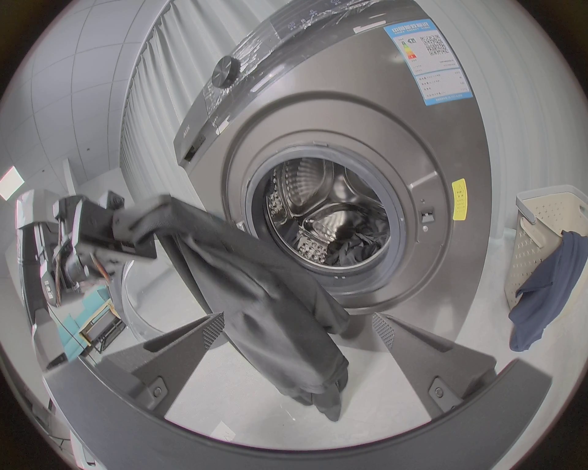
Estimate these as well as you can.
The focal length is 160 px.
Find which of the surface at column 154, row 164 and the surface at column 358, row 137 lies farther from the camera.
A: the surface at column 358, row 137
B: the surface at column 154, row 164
B

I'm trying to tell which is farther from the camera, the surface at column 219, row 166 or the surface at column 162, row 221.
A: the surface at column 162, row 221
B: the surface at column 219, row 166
B

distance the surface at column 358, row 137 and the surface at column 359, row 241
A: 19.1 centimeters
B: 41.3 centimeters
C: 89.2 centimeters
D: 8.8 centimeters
B

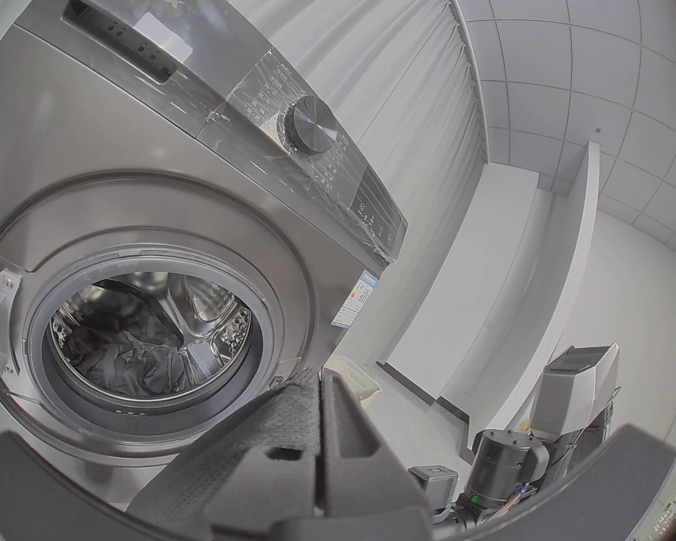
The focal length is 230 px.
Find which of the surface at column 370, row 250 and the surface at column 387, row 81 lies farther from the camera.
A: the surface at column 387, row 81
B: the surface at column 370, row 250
A

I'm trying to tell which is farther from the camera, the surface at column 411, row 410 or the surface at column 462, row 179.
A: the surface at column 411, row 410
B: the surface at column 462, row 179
B

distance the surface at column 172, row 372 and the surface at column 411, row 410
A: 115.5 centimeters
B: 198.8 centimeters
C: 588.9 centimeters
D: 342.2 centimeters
B

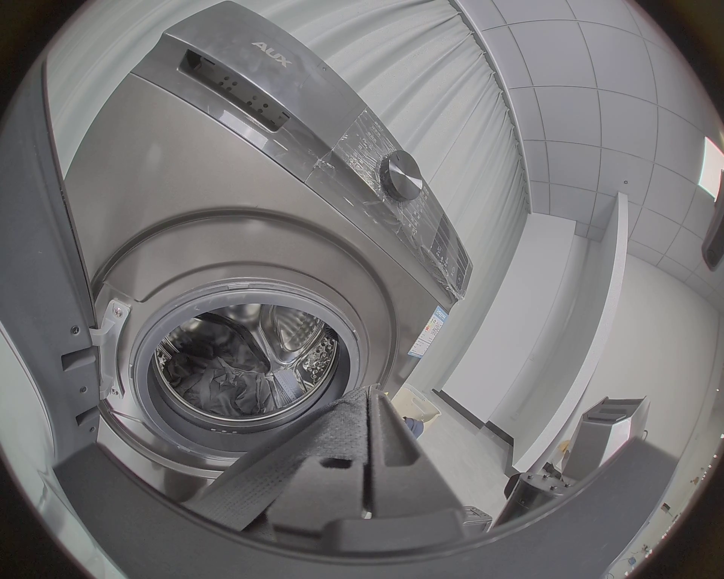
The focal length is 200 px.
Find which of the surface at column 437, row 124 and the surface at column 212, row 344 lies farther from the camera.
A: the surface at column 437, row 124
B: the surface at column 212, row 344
A

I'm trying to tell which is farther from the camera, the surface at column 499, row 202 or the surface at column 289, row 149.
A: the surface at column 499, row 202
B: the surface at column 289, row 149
A

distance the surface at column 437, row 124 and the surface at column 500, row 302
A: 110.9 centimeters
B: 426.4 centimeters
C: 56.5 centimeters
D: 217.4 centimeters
D

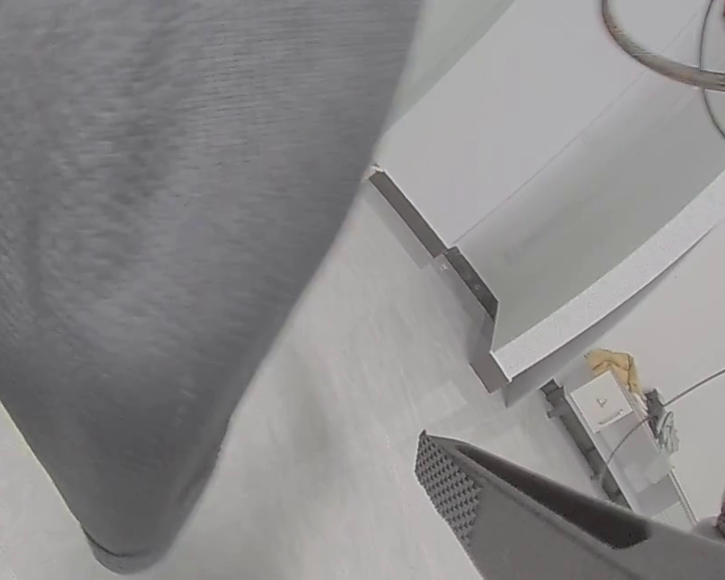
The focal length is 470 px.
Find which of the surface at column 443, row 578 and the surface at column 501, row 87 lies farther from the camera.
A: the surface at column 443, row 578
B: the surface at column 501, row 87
B

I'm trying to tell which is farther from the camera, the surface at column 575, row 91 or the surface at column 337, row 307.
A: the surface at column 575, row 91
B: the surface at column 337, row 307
A

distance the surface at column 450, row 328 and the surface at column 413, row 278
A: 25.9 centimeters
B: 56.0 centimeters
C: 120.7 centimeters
A

